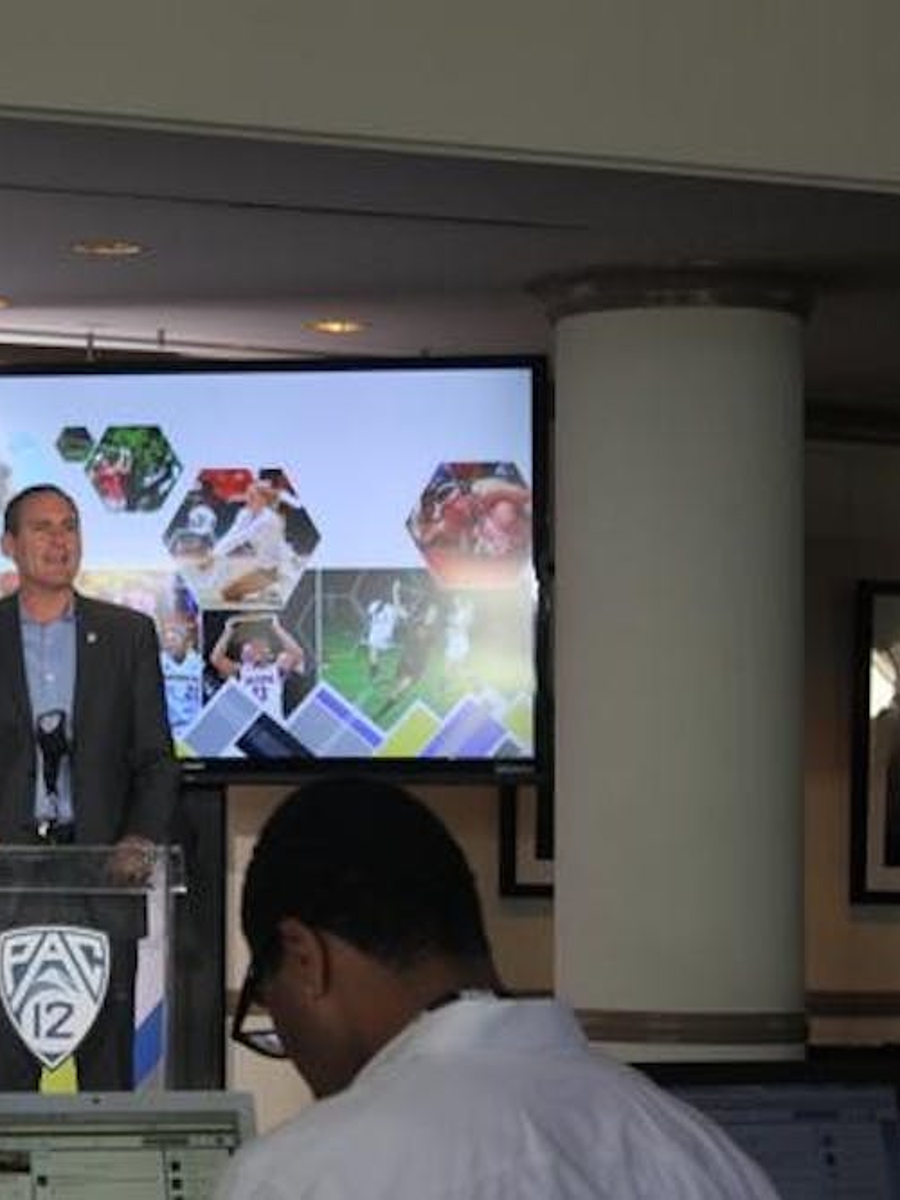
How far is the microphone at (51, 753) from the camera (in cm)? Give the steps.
Edge pixels: (50, 709), (55, 797)
True size across the line of sight ≈ 20.8 cm
Apparent size = √((55 − 50)² + (797 − 709)²) = 88 px
Focal length ≈ 3160 px
Distance = focal length × true size / apparent size = 3160 × 20.8 / 88 = 746.9 cm
